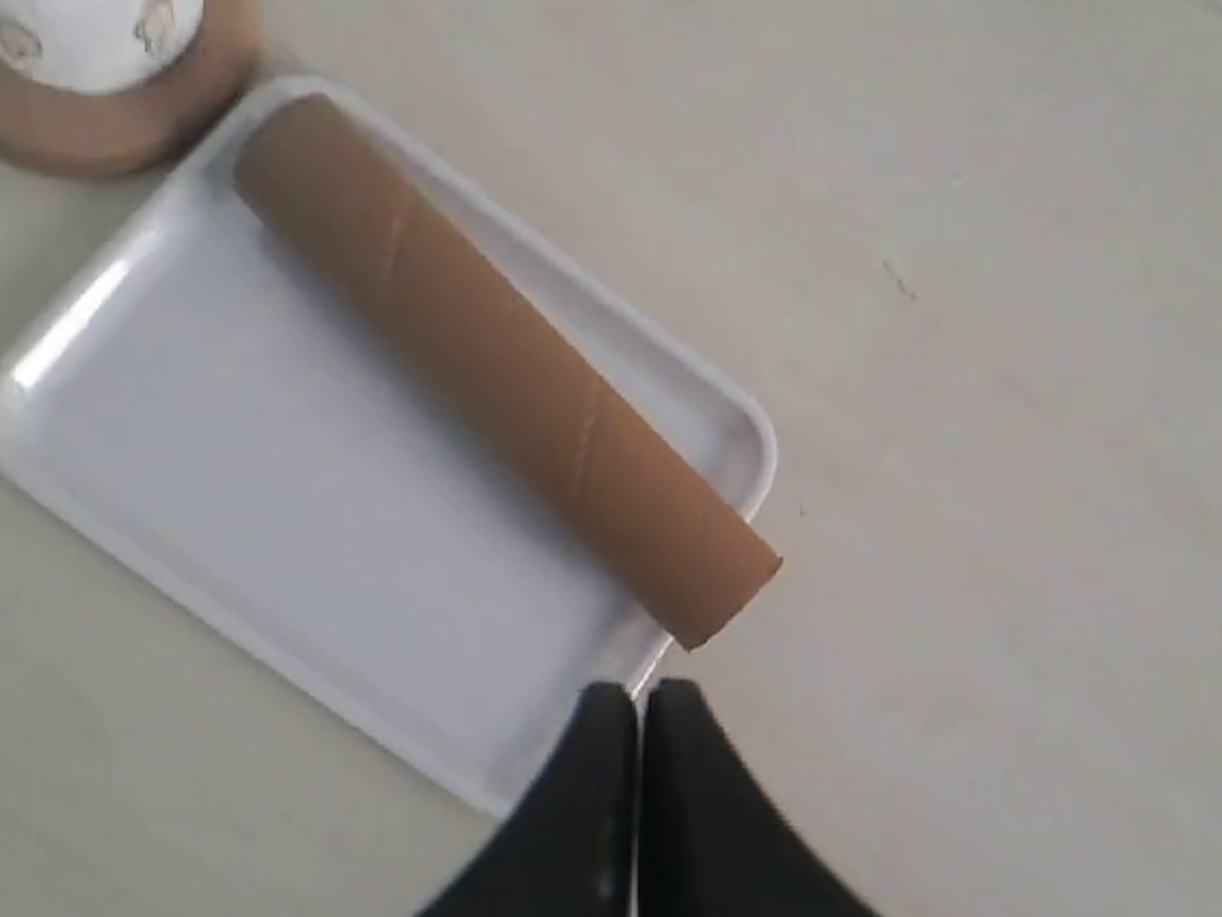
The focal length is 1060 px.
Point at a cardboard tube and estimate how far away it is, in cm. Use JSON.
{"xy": [325, 189], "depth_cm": 38.5}
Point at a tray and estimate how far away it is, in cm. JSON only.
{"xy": [195, 409], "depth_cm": 41.2}
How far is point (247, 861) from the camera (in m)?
0.385
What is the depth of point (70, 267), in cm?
41.3
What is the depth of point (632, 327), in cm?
44.3
